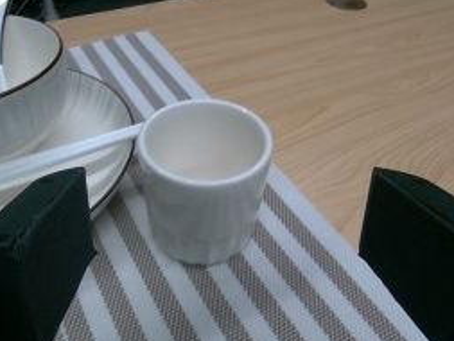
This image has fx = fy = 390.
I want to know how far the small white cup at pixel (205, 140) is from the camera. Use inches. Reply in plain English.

In camera coordinates, the small white cup at pixel (205, 140) has a depth of 8.7 in.

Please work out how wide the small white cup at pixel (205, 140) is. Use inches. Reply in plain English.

The breadth of the small white cup at pixel (205, 140) is about 2.2 in.

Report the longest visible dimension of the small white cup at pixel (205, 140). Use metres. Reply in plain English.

Based on the photo, the length of the small white cup at pixel (205, 140) is estimated at 0.089 m.

